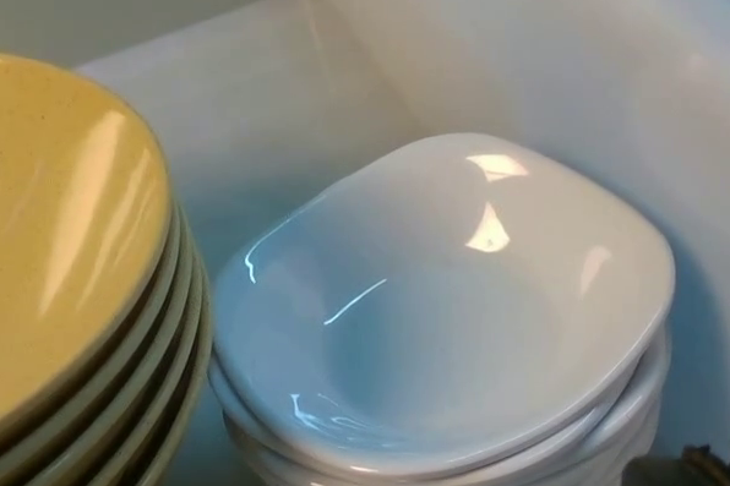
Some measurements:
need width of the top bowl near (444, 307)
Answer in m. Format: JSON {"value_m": 0.124}
